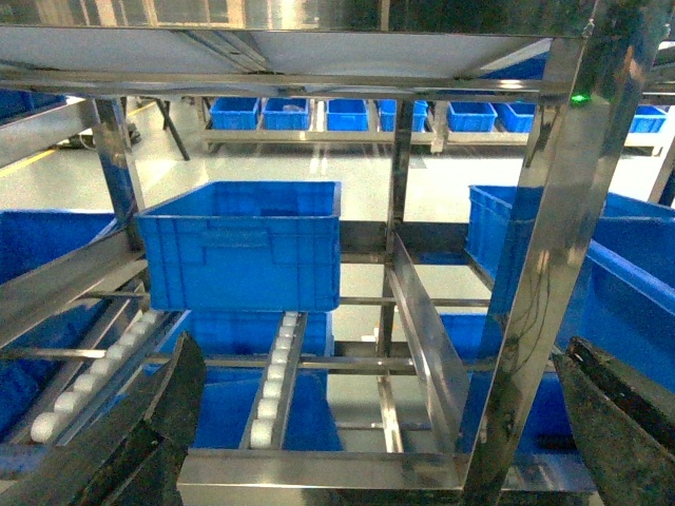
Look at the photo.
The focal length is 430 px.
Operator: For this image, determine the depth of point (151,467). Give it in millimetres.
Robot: Maybe 79 mm.
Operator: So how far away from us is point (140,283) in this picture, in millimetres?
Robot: 1081 mm.
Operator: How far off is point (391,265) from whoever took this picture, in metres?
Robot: Somewhere near 1.046 m.
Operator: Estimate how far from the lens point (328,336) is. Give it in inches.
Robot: 46.2 in, roughly.
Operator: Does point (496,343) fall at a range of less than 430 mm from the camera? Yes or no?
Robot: Yes.
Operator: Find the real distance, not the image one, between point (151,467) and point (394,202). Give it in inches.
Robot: ~38.3 in
